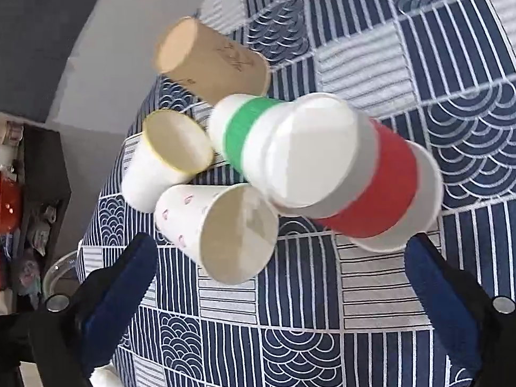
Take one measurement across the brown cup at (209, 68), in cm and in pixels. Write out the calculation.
True size ≈ 5.3 cm
Opposite edges: (196, 94), (227, 37)
Size in pixels = sqrt((227 - 196)^2 + (94 - 37)^2) = 65 px
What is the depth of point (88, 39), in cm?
77.1
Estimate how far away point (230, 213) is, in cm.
23.1
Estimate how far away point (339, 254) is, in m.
0.216
